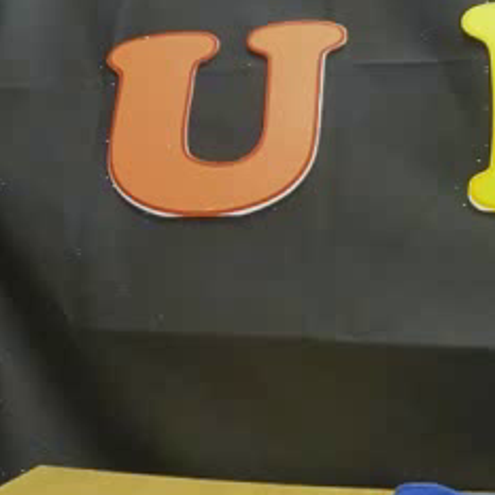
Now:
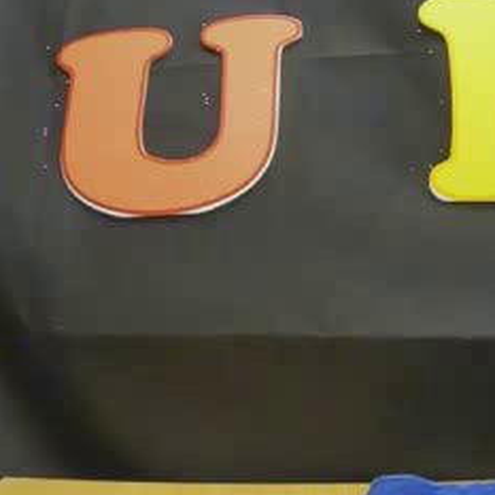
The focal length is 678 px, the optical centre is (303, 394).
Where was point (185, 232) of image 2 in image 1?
[227, 233]
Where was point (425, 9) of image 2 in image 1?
[469, 18]
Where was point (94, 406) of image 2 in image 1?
[131, 400]
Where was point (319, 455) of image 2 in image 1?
[348, 459]
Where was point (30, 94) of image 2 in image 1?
[80, 93]
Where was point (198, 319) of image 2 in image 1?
[235, 321]
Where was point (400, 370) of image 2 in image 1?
[432, 379]
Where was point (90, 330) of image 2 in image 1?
[130, 327]
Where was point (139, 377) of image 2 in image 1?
[175, 375]
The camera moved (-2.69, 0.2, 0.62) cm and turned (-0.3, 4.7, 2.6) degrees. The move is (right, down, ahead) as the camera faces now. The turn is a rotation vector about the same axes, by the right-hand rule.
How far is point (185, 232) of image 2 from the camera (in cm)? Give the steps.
Match in image 1: (227, 233)
Lens distortion: too large to triangulate
Estimated depth ≈ 75.9 cm
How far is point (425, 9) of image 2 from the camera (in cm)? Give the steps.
Match in image 1: (469, 18)
Lens distortion: too large to triangulate
Estimated depth ≈ 68.4 cm
